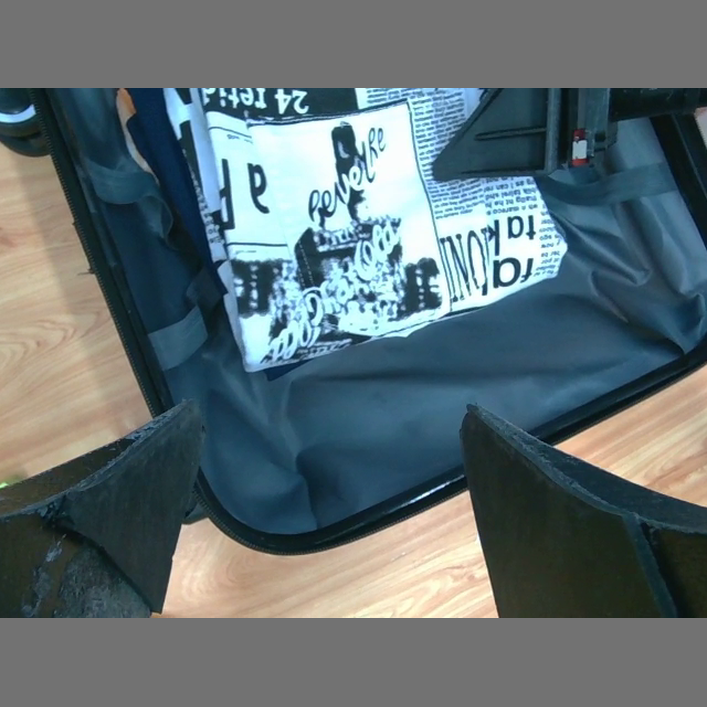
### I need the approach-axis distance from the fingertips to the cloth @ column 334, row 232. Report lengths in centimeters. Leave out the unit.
16.8

